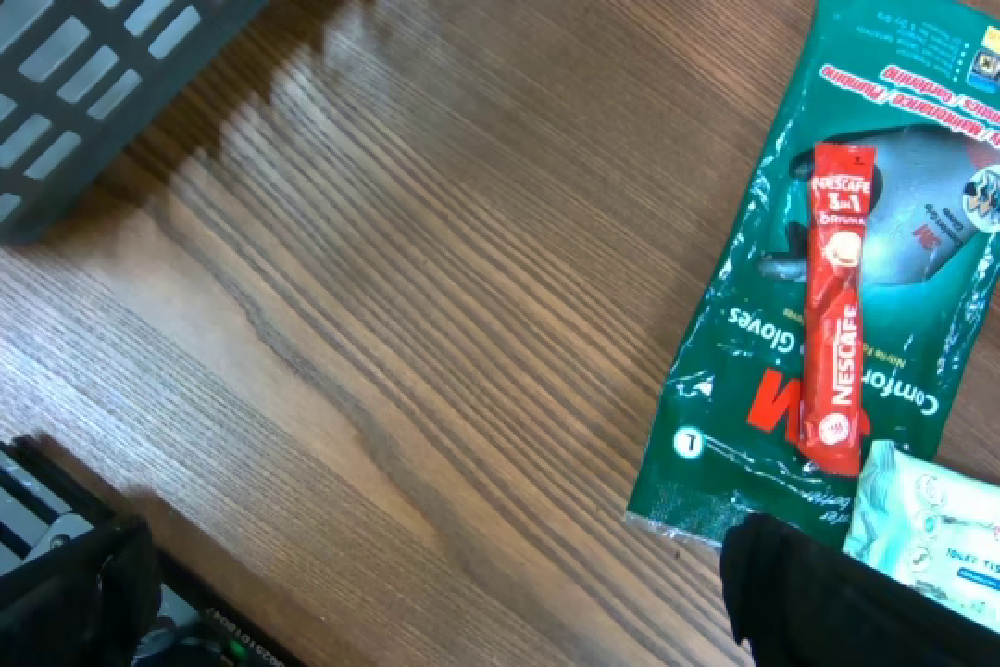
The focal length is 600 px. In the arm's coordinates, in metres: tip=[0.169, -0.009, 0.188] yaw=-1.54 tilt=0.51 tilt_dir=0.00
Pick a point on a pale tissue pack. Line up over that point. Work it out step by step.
Pale tissue pack: pixel (943, 530)
Where the gripper would land: (441, 424)
Gap right in the image ≈ 0.224 m
Gap up in the image ≈ -0.044 m
Image right, in the arm's axes = (cos(yaw), sin(yaw)) = (cos(-1.54), sin(-1.54)) = (0.031, -1.000)
Image up, in the arm's axes = (-sin(yaw), cos(yaw)) = (1.000, 0.031)
Move = gap right · image right + gap up · image up = 0.224 · (0.031, -1.000) + (-0.044) · (1.000, 0.031) = (-0.037, -0.225) m
Target = tip + move = (0.169, -0.009) + (-0.037, -0.225) = (0.132, -0.234) m
Length of the move = √((-0.037)² + (-0.225)²) = 0.228 m
Lined up already (within 0.02 m)? 0.228 ≥ 0.02, so no
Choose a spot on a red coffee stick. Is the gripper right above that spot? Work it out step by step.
Red coffee stick: pixel (841, 184)
Where the gripper would land: (441, 424)
Gap right in the image ≈ 0.188 m
Gap up in the image ≈ 0.115 m
Image right, in the arm's axes = (cos(yaw), sin(yaw)) = (cos(-1.54), sin(-1.54)) = (0.031, -1.000)
Image up, in the arm's axes = (-sin(yaw), cos(yaw)) = (1.000, 0.031)
Move = gap right · image right + gap up · image up = 0.188 · (0.031, -1.000) + 0.115 · (1.000, 0.031) = (0.121, -0.184) m
Target = tip + move = (0.169, -0.009) + (0.121, -0.184) = (0.290, -0.193) m
Length of the move = √(0.121² + (-0.184)²) = 0.220 m
Lined up (within 0.02 m)? 0.220 ≥ 0.02, so no
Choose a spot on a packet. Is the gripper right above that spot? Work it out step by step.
Packet: pixel (912, 86)
Where the gripper would land: (441, 424)
Gap right in the image ≈ 0.225 m
Gap up in the image ≈ 0.164 m
Image right, in the arm's axes = (cos(yaw), sin(yaw)) = (cos(-1.54), sin(-1.54)) = (0.031, -1.000)
Image up, in the arm's axes = (-sin(yaw), cos(yaw)) = (1.000, 0.031)
Move = gap right · image right + gap up · image up = 0.225 · (0.031, -1.000) + 0.164 · (1.000, 0.031) = (0.171, -0.220) m
Target = tip + move = (0.169, -0.009) + (0.171, -0.220) = (0.340, -0.229) m
Length of the move = √(0.171² + (-0.220)²) = 0.279 m
Lined up (within 0.02 m)? 0.279 ≥ 0.02, so no
